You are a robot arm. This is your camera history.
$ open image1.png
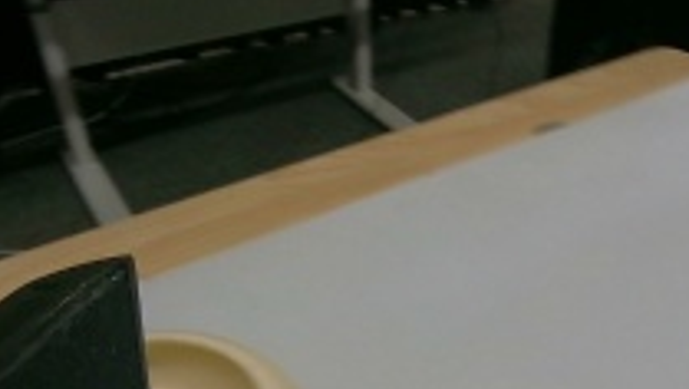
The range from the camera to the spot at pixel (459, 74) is 221 cm.
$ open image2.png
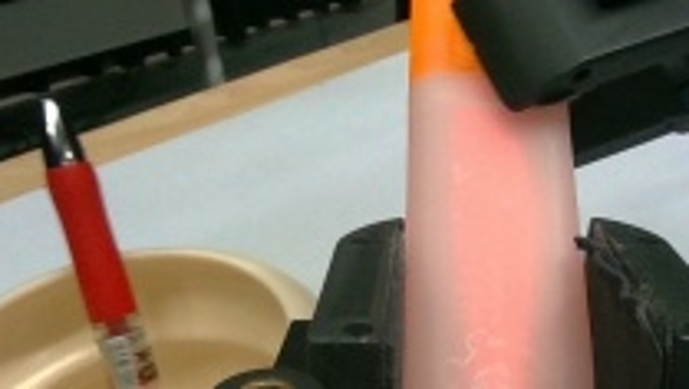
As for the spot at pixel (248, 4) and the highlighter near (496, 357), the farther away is the spot at pixel (248, 4).
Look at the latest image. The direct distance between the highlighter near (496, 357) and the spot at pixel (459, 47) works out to 4 cm.
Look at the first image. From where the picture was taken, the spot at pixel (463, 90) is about 210 cm away.
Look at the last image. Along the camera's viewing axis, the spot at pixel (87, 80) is 219 cm out.
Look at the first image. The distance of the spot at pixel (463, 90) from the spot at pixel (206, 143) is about 75 cm.
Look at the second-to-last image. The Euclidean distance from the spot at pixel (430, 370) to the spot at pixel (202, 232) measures 21 cm.
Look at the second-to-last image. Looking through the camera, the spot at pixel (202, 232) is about 49 cm away.
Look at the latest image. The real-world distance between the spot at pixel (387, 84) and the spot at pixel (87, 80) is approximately 185 cm.
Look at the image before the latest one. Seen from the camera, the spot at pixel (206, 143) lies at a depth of 188 cm.
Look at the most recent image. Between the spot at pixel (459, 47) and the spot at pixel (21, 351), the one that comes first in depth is the spot at pixel (459, 47).
